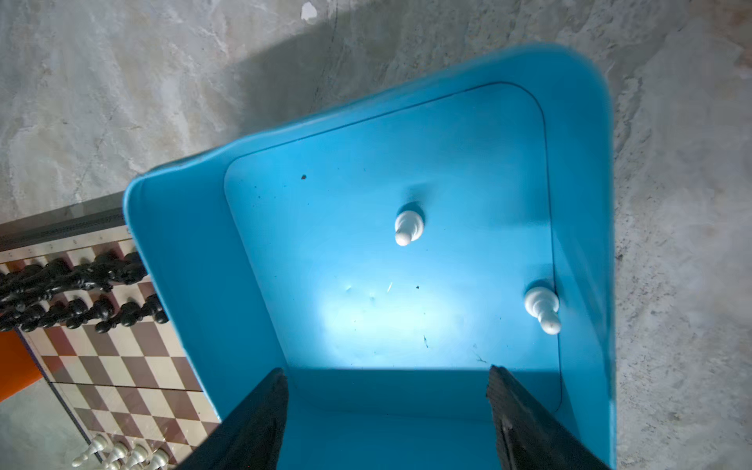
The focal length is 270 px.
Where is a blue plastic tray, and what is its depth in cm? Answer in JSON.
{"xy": [288, 282], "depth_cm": 17.8}
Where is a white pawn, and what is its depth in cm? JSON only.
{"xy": [98, 444], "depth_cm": 28.3}
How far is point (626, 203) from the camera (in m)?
0.121
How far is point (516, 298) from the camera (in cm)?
14.3
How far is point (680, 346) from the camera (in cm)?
13.3
